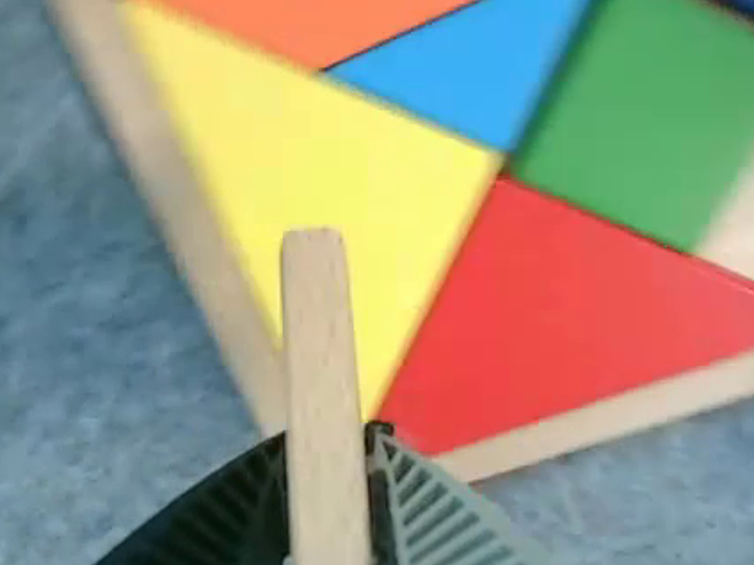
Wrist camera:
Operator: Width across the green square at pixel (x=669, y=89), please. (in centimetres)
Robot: Probably around 3.4 centimetres.
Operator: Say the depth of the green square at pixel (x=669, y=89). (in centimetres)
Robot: Roughly 12.9 centimetres.
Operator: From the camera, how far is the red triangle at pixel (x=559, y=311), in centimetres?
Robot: Around 14.6 centimetres.
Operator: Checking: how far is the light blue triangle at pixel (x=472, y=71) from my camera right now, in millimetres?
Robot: It's 130 millimetres away.
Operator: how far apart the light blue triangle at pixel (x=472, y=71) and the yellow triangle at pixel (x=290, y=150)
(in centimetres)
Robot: approx 3.3 centimetres
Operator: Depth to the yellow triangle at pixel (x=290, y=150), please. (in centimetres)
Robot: Roughly 13.9 centimetres from the viewpoint.
